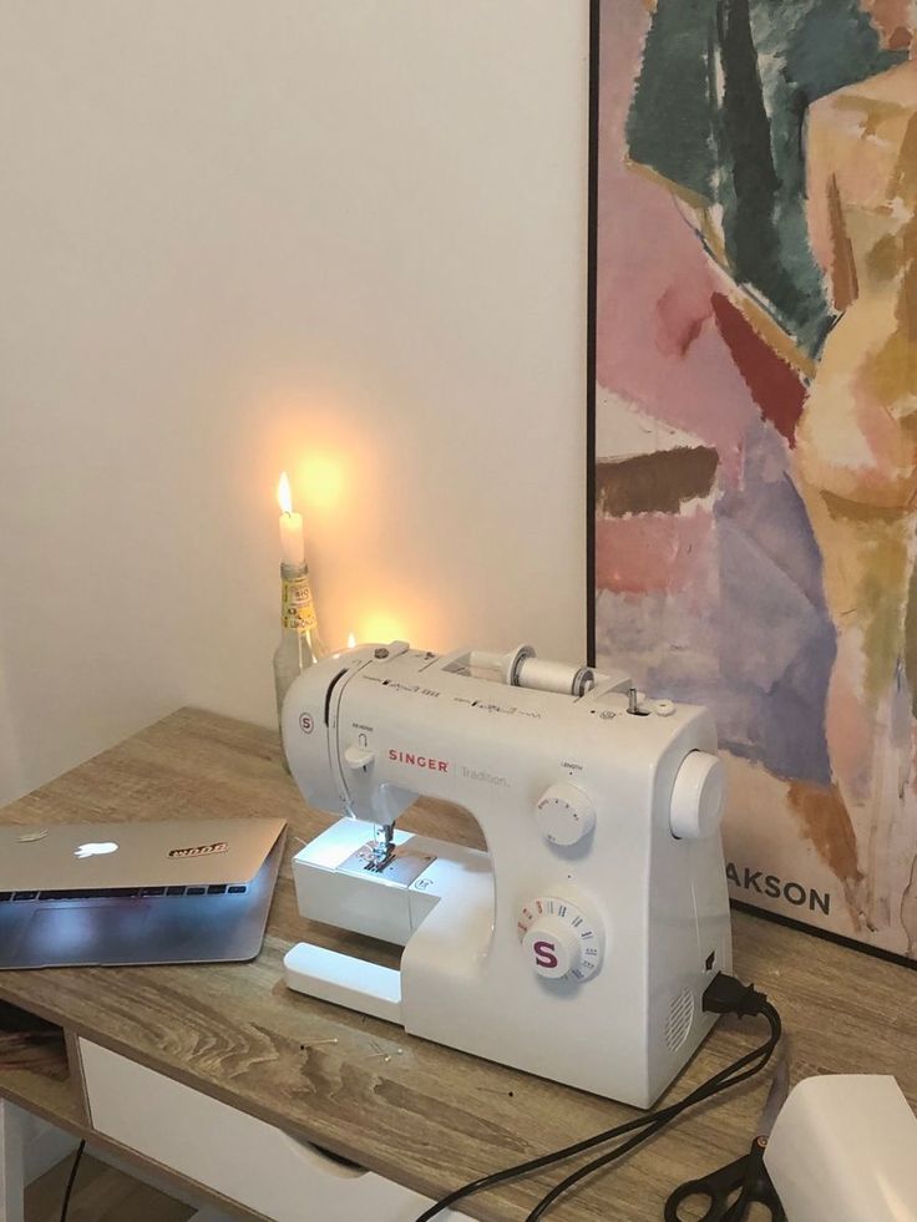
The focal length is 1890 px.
### Give me the depth of the stitch selector dial located at (x=560, y=939). Measure in meters.
1.30 m

### Give me the depth of the lit candle located at (x=290, y=527). Measure in meters.
1.70 m

### Give me the depth of the point at (x=102, y=472). Measure in meters.
1.90 m

### Give me the depth of the point at (x=891, y=1050). Measure in meters.
1.36 m

### Give me the depth of the singer sewing machine located at (x=545, y=877). Measure in meters.
1.33 m

### Give me the depth of the point at (x=810, y=477). Measure in meters.
1.41 m

### Work out how far the point at (x=128, y=85) is from the camera's viewpoint. Measure in meters.
1.69 m

